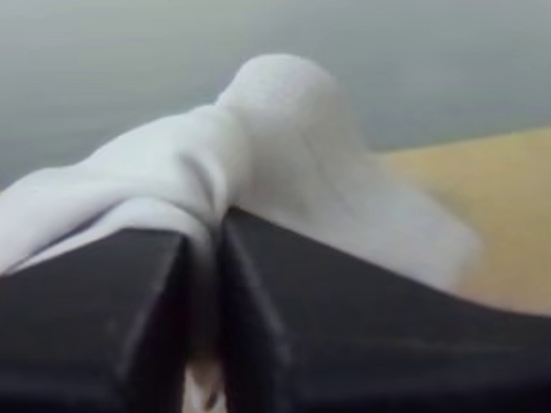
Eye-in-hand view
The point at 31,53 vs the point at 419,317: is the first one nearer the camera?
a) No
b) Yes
a

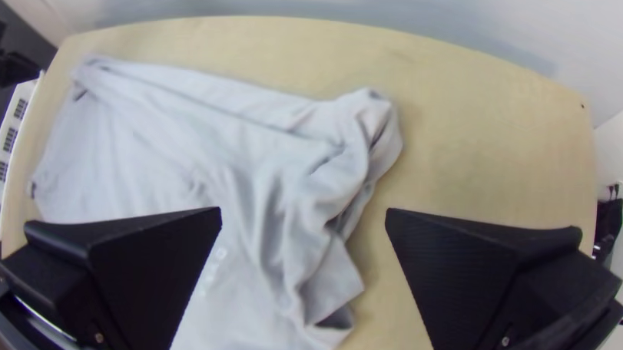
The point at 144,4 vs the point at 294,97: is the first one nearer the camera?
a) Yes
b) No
b

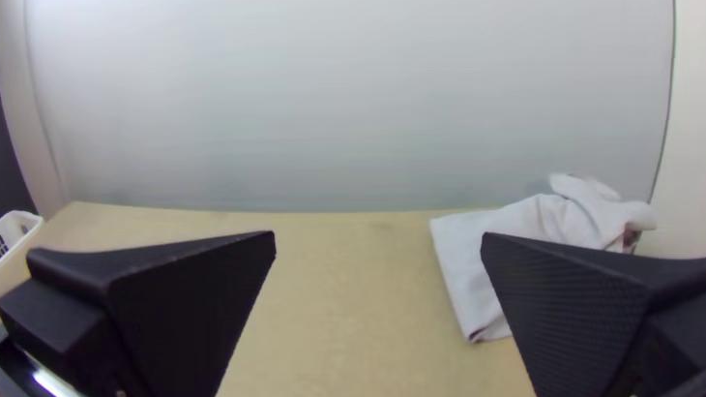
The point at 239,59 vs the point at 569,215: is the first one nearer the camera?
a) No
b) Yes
a

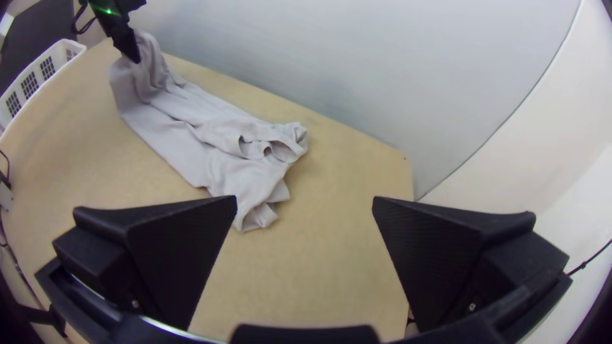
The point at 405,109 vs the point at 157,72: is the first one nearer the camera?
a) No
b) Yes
a

